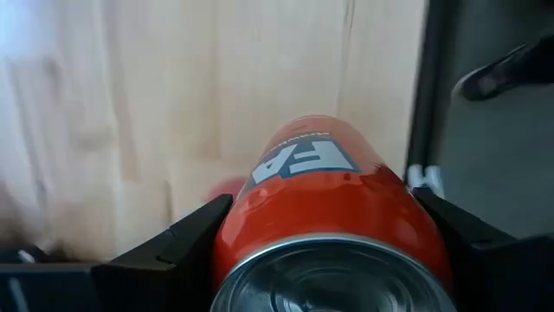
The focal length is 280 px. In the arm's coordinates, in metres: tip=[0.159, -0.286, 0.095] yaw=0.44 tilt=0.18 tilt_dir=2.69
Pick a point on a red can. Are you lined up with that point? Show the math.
Red can: pixel (329, 208)
Where the gripper would land: (304, 207)
Gap right in the image ≈ 0.006 m
Gap up in the image ≈ 0.020 m
Image right, in the arm's axes = (cos(yaw), sin(yaw)) = (cos(0.44), sin(0.44)) = (0.905, 0.426)
Image up, in the arm's axes = (-sin(yaw), cos(yaw)) = (-0.426, 0.905)
Move = gap right × image right + gap up × image up = 0.006 × (0.905, 0.426) + 0.020 × (-0.426, 0.905) = (-0.003, 0.021) m
Target = tip + move = (0.159, -0.286) + (-0.003, 0.021) = (0.156, -0.265) m
Distance to move = √((-0.003)² + 0.021²) = 0.021 m
Lined up (within 0.02 m)? 0.021 ≥ 0.02, so no
